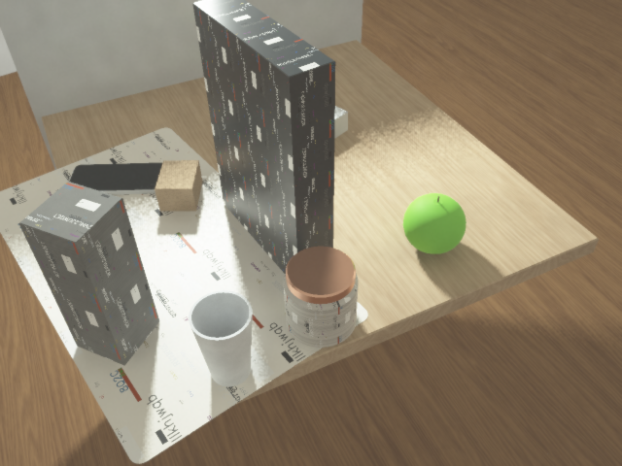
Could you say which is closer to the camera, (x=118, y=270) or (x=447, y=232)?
(x=118, y=270)

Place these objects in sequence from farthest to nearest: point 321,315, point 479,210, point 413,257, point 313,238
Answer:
point 479,210, point 413,257, point 313,238, point 321,315

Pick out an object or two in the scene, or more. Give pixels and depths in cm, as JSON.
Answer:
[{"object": "cup", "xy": [220, 322], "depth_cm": 68.4}]

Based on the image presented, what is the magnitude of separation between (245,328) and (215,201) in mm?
346

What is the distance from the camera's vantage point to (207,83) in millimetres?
773

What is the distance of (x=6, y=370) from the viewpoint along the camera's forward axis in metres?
1.783

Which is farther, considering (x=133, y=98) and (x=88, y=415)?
(x=88, y=415)

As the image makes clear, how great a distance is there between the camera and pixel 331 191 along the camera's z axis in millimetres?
712

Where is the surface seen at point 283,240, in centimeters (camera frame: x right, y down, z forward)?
(-3.5, 0.9, 76.6)

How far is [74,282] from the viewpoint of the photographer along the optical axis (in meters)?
0.627

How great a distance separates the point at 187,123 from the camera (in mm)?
1084

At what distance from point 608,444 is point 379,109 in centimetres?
112.3

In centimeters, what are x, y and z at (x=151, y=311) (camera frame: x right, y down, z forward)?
(-19.3, 9.4, 73.1)

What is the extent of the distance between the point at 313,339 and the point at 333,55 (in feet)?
2.436

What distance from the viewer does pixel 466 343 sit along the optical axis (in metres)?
1.825

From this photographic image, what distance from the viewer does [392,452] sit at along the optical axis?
1577mm

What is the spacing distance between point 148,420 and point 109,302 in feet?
0.447

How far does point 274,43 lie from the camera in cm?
62.9
